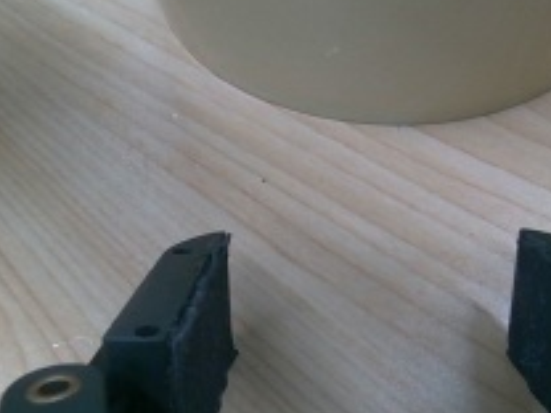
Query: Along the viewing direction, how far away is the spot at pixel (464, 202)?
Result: Approx. 12.4 centimeters.
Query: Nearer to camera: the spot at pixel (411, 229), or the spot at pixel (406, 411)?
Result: The spot at pixel (406, 411).
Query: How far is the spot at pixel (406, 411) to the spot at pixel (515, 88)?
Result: Approx. 7.9 centimeters.
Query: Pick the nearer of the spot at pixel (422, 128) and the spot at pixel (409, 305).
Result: The spot at pixel (409, 305).
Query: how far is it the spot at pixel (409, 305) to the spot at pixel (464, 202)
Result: Approx. 2.8 centimeters.
